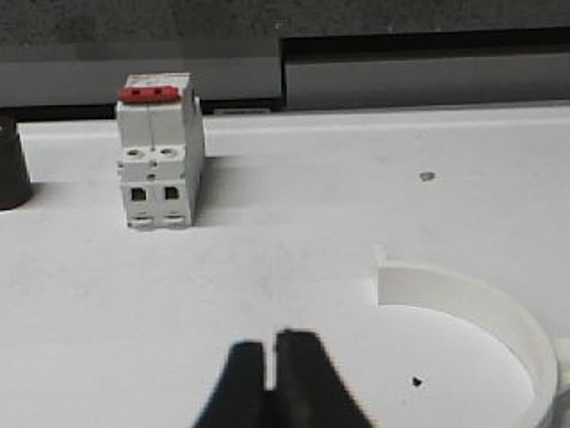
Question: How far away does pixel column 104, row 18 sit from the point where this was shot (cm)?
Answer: I'd estimate 53.2cm.

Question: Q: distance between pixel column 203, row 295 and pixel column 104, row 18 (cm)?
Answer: That's roughly 20.7cm.

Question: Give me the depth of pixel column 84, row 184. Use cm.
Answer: The camera is 51.8cm from pixel column 84, row 184.

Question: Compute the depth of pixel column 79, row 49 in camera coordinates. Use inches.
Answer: Pixel column 79, row 49 sits about 22.1in away.

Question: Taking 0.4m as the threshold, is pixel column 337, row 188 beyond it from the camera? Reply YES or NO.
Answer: YES

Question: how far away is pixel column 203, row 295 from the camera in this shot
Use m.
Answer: The depth is 0.421m.

